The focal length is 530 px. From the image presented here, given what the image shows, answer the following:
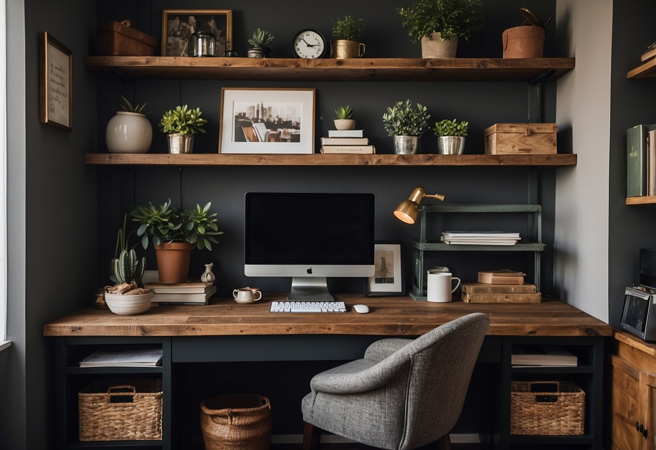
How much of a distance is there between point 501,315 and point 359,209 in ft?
2.66

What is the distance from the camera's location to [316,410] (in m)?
2.03

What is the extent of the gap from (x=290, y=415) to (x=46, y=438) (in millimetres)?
1123

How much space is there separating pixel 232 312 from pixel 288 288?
538 millimetres

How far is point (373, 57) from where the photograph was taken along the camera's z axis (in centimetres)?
281

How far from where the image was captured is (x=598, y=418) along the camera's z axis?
7.19 feet

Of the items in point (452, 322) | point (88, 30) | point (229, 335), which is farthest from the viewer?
point (88, 30)

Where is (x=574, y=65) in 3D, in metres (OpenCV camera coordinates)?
(1.16, -0.75, 2.51)

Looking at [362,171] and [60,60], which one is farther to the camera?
[362,171]

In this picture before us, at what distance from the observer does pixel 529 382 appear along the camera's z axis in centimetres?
228

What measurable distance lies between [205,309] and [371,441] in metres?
0.97

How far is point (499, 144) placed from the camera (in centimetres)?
254

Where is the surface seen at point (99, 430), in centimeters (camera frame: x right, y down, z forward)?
(-95, 85, 222)

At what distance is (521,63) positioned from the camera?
2.50 m

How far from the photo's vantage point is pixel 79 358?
234cm

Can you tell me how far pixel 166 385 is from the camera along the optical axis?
218 cm

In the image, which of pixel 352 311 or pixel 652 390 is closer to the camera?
pixel 652 390

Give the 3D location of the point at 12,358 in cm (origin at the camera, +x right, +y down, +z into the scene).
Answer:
(-119, 50, 201)

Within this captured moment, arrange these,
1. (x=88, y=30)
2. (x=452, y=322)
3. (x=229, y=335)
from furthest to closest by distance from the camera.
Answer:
(x=88, y=30)
(x=229, y=335)
(x=452, y=322)

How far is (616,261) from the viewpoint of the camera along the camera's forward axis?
219 cm

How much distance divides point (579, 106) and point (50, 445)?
274cm

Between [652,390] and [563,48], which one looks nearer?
[652,390]

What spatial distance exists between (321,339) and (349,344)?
0.12 meters
